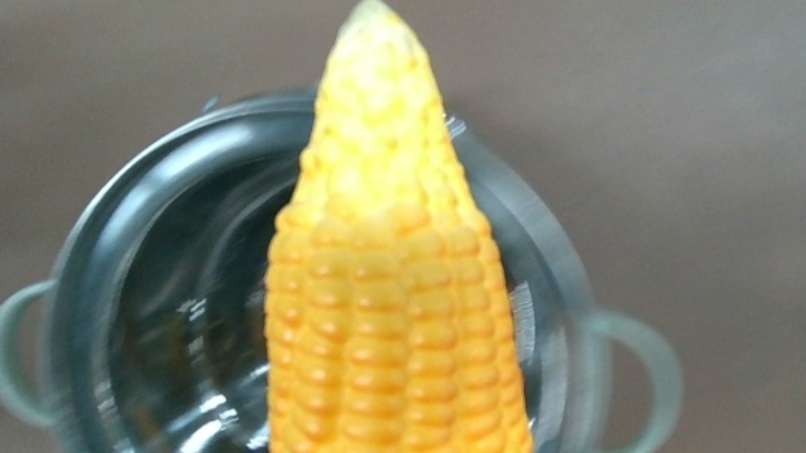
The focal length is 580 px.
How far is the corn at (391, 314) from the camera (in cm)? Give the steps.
True size ≈ 4.4 cm
Edge pixels: (267, 317), (509, 312)
Size in the image = sqrt((509 - 267)^2 + (317 - 312)^2) = 242 px
Depth = focal length * true size / size in the image = 580 * 4.4 / 242 = 10.5 cm
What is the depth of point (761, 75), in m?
0.34
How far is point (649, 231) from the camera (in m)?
0.35
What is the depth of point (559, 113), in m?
0.35
